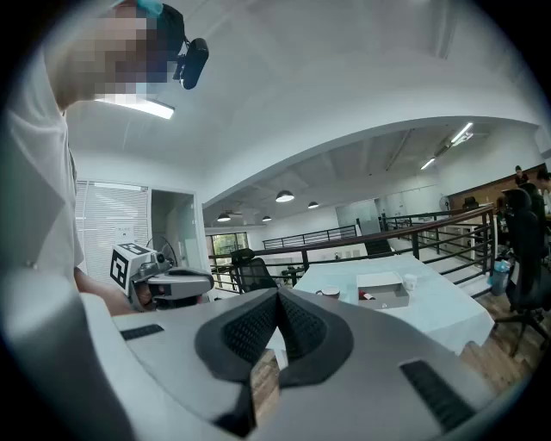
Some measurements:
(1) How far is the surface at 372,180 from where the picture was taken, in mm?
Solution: About 5376 millimeters
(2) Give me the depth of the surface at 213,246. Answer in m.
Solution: About 5.994 meters
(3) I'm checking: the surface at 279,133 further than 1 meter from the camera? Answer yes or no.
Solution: Yes
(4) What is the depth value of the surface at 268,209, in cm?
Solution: About 754.5 centimeters
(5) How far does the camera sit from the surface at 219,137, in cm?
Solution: About 239.2 centimeters
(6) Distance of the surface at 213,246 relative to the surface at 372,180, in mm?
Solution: About 8472 millimeters
